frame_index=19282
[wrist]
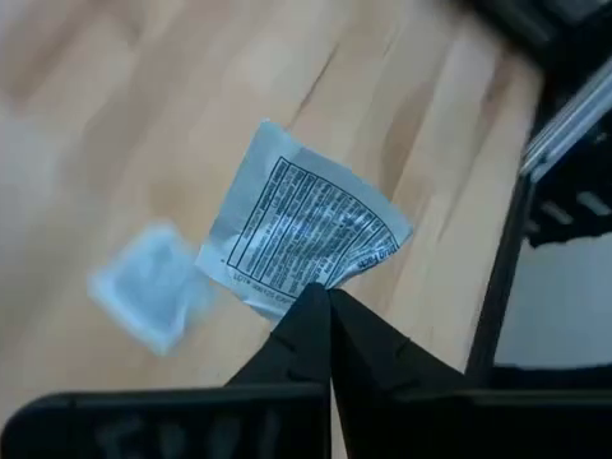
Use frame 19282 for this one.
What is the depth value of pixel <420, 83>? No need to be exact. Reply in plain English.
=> 31 centimetres, roughly.
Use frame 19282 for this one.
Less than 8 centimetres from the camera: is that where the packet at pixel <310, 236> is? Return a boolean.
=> false
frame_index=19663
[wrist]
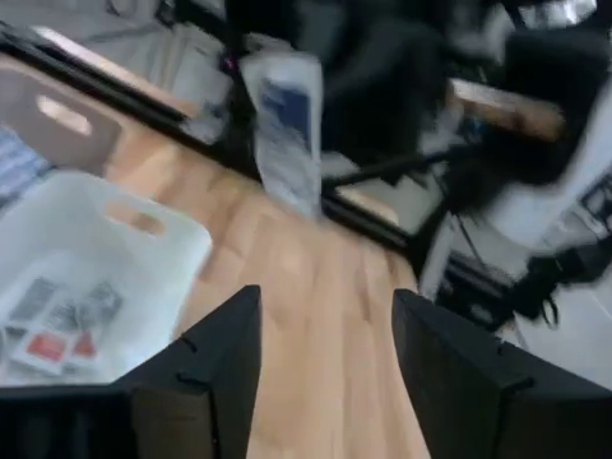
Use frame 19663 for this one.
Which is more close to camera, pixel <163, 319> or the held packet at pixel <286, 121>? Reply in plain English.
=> The held packet at pixel <286, 121>, it seems.
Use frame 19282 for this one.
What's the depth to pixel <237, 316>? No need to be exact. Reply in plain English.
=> I'd say 22 centimetres.
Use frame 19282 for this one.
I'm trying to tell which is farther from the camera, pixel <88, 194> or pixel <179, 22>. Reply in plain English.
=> Pixel <179, 22> is further away.
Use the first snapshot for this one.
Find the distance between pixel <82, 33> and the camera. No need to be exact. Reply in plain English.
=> It's 22 centimetres away.
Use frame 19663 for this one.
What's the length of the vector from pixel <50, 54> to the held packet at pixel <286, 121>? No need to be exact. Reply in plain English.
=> It comes to 68 centimetres.
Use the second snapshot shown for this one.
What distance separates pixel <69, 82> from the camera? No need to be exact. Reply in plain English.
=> Roughly 62 centimetres.
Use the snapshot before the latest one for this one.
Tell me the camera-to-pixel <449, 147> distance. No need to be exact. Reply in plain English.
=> The depth is 31 centimetres.
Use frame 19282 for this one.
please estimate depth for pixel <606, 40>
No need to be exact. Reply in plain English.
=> The depth is 34 centimetres.
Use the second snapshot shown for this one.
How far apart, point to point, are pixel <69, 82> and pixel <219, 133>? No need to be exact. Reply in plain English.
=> About 24 centimetres, straight-line.
